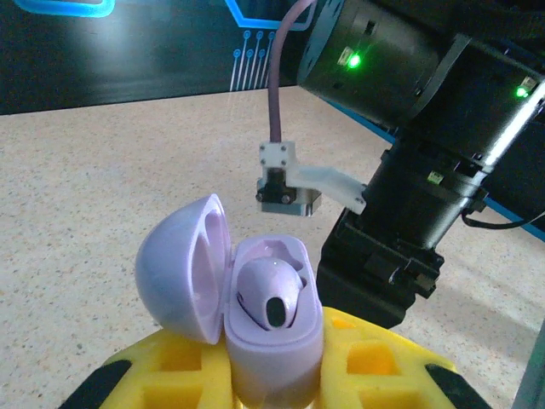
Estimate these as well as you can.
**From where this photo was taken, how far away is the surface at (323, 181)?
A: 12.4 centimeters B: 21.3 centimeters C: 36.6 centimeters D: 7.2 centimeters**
B: 21.3 centimeters

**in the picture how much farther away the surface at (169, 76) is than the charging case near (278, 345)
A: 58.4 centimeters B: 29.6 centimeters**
A: 58.4 centimeters

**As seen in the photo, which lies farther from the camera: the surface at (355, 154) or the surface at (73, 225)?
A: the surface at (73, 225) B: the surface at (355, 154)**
B: the surface at (355, 154)

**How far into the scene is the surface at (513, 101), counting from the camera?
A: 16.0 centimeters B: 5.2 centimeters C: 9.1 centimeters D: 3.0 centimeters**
A: 16.0 centimeters

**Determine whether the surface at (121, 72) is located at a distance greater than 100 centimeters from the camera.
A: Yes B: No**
B: No

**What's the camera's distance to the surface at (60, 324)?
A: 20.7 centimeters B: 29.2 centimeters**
B: 29.2 centimeters

